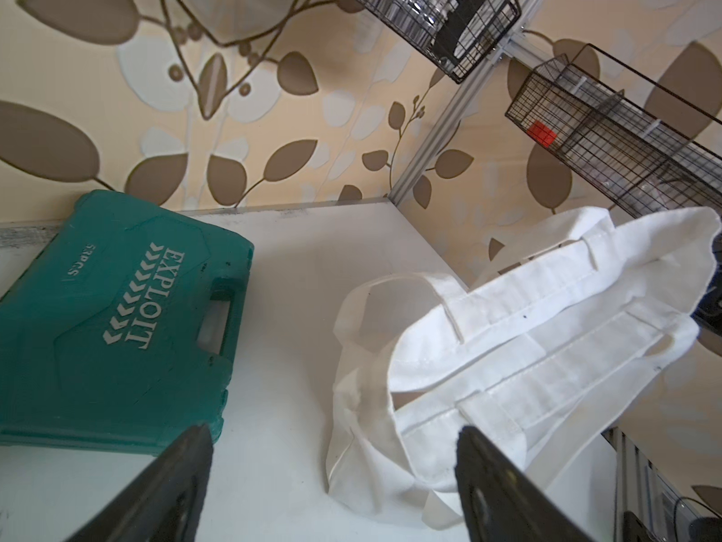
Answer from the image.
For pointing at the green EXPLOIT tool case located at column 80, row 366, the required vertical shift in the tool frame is down.
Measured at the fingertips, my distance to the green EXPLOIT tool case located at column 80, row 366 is 24 cm.
